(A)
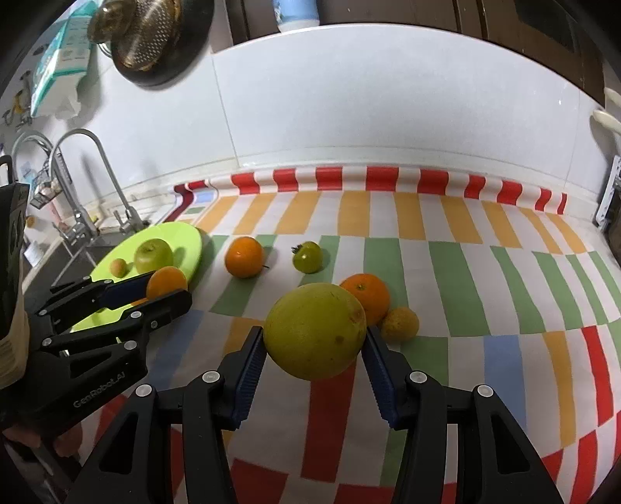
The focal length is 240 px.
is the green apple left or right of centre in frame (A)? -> Left
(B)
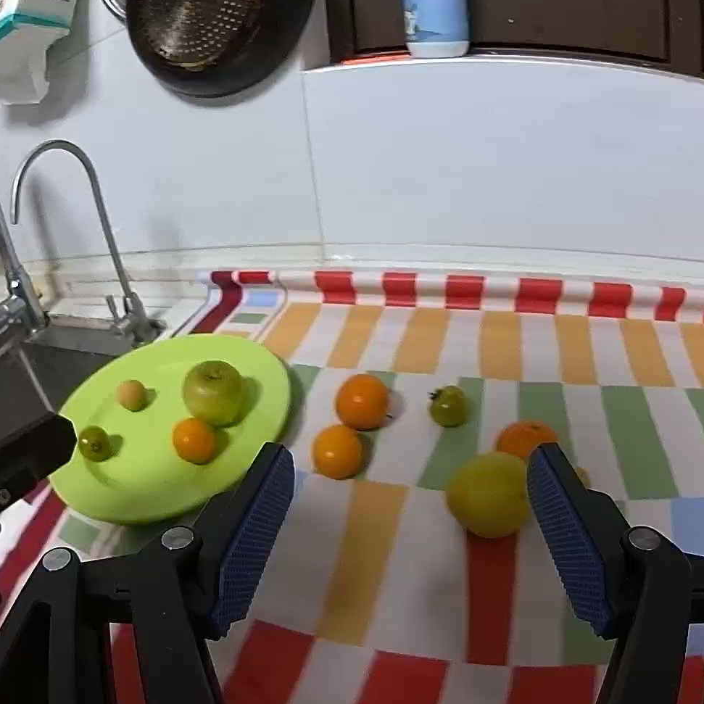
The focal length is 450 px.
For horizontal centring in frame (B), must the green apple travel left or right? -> Right
